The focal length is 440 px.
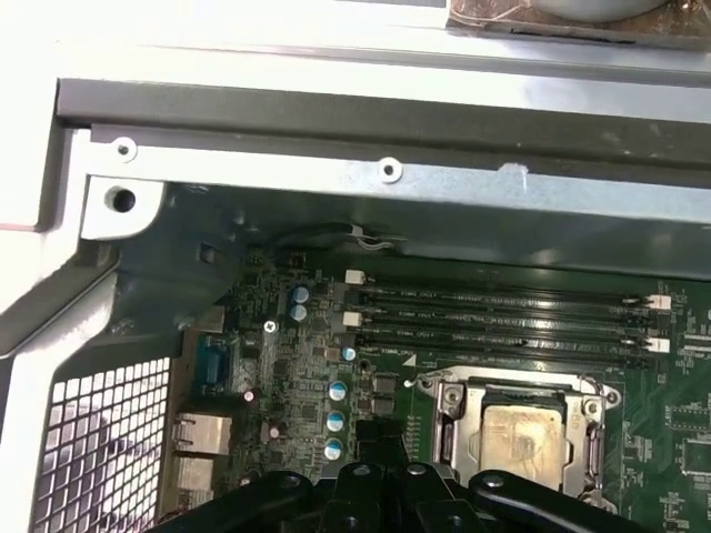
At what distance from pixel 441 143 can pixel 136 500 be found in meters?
0.174

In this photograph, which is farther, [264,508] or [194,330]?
[194,330]

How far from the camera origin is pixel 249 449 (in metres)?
0.222

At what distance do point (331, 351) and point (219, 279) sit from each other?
0.261 ft

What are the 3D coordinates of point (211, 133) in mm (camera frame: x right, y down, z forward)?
(-26, -26, 82)

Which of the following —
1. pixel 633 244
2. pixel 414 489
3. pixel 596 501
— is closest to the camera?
pixel 414 489

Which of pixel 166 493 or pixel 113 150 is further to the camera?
pixel 166 493

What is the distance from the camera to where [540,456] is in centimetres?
21.2

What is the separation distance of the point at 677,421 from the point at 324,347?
182 millimetres

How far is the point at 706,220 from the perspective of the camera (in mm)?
79

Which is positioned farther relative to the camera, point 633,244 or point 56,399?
point 633,244

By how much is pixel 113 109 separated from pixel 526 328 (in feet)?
0.667

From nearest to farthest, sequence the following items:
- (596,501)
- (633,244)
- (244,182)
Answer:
1. (244,182)
2. (633,244)
3. (596,501)

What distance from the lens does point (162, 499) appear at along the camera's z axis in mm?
190

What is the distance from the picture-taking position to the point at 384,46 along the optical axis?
265 mm

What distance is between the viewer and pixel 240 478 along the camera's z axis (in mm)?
216

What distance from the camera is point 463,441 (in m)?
0.215

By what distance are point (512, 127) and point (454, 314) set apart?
155mm

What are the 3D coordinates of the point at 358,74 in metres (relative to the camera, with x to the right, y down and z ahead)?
(0.003, -0.118, 0.263)

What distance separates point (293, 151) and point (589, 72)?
0.255m

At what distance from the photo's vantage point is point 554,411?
0.700 ft

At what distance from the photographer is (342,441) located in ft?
0.726

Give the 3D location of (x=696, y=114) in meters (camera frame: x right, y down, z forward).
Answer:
(0.200, -0.091, 0.254)
